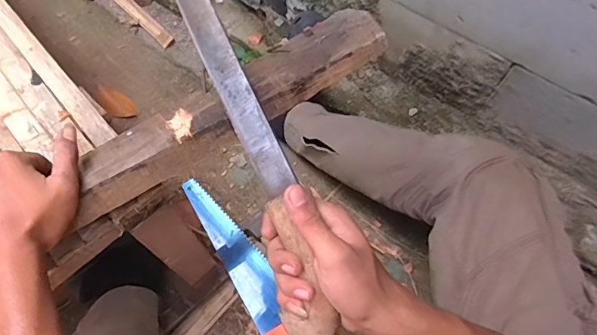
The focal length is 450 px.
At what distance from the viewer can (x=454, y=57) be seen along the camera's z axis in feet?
2.563

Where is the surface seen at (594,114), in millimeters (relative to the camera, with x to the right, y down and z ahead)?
(438, -81, 710)

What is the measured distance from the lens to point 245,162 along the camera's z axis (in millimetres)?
919

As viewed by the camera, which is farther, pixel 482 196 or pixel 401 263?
pixel 401 263

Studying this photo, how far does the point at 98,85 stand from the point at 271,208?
2.631 ft

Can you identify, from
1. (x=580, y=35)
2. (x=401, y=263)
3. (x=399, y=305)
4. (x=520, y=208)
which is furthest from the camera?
(x=401, y=263)

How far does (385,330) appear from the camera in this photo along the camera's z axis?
340 mm

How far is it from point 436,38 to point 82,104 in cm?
57.8

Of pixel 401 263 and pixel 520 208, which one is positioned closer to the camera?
pixel 520 208

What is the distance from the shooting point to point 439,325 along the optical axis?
344mm

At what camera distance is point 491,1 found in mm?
661

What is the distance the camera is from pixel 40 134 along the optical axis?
45.0 centimetres

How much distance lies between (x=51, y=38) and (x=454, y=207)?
984 millimetres

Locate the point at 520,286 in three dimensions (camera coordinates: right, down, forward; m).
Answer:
(0.237, 0.127, 0.510)

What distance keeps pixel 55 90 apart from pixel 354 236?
370 millimetres

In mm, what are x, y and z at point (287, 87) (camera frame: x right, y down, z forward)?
(-11, -76, 419)

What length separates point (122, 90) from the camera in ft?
3.239

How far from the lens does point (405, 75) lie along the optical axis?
89.6cm

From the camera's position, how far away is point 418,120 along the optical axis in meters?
0.902

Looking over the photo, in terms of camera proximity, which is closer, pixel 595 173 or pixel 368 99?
pixel 595 173

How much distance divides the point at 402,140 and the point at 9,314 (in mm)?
549

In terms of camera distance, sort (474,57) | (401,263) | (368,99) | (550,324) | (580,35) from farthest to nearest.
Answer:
(368,99)
(401,263)
(474,57)
(580,35)
(550,324)

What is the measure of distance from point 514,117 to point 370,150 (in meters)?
0.285
